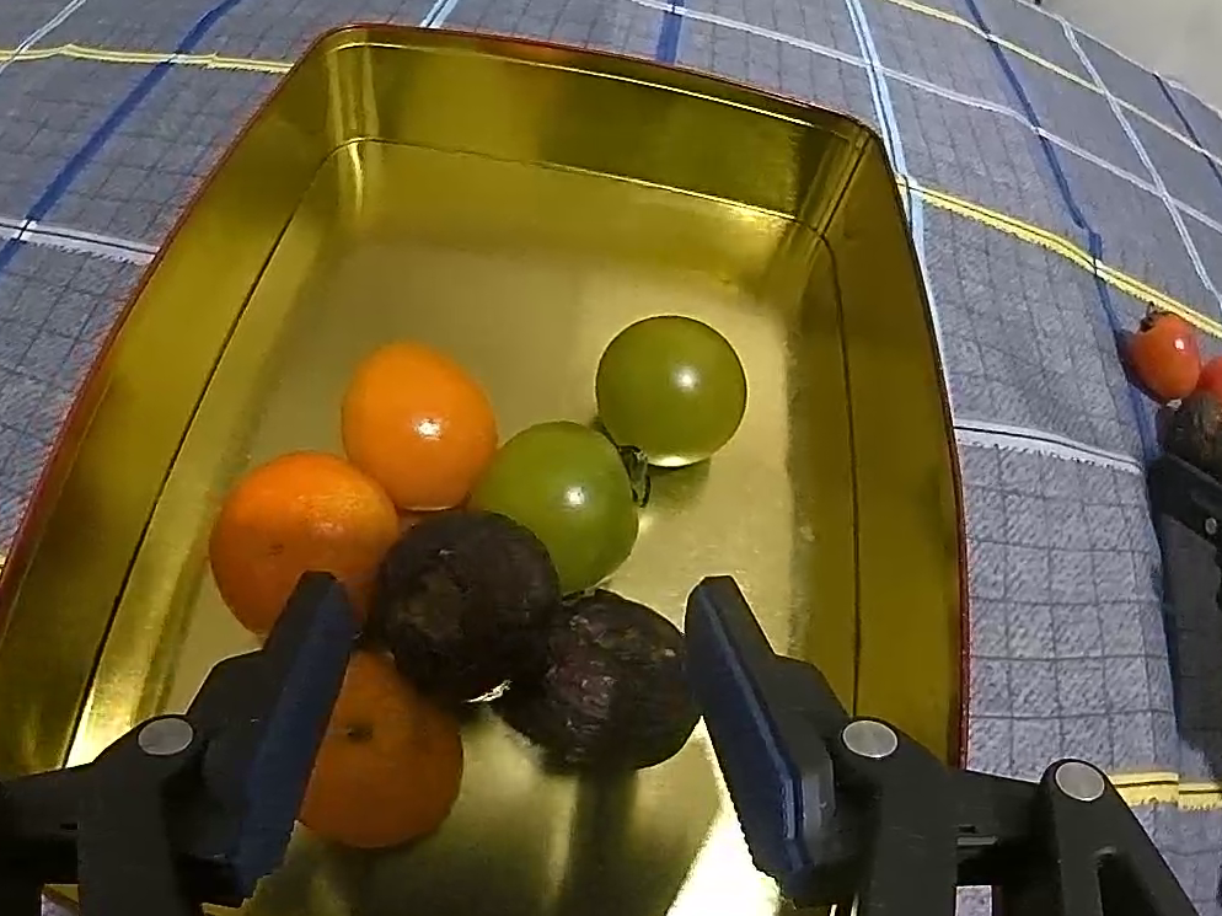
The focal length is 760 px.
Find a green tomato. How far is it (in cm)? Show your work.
Position in the image: (555, 478)
Edge pixels: (506, 441), (627, 554)
Size in pixels = √((627 - 506)² + (554 - 441)²) = 166 px
Actual size ≈ 3.4 cm
Depth = focal length × actual size / size in pixels = 760 × 3.4 / 166 = 15.6 cm
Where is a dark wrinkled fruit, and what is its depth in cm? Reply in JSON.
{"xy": [609, 700], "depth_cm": 12.9}
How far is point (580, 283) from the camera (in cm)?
21.9
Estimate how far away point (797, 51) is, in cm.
31.7
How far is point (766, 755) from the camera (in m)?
0.07
